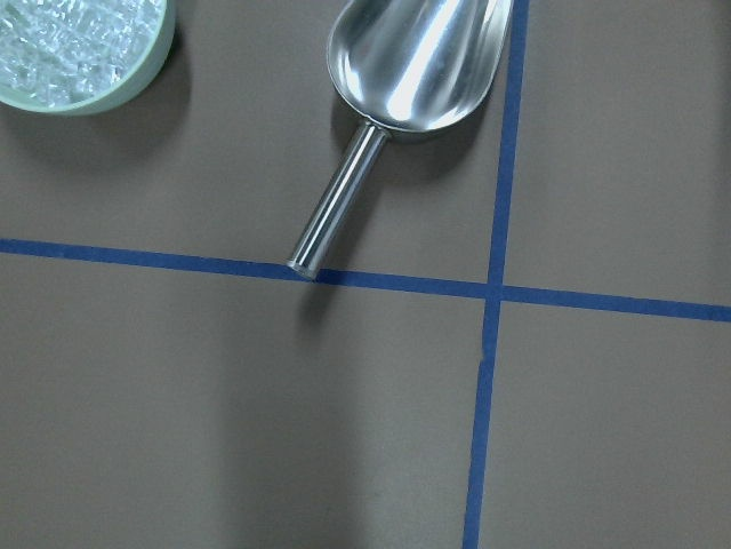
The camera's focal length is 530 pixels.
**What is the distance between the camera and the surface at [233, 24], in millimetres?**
about 348 mm

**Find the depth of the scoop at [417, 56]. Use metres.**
about 0.318 m

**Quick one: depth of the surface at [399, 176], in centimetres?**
about 34.2 cm

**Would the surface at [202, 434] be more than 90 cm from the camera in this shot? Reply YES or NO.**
NO

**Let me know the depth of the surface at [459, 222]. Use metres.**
about 0.339 m

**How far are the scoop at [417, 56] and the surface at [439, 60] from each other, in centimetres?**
about 1.3 cm

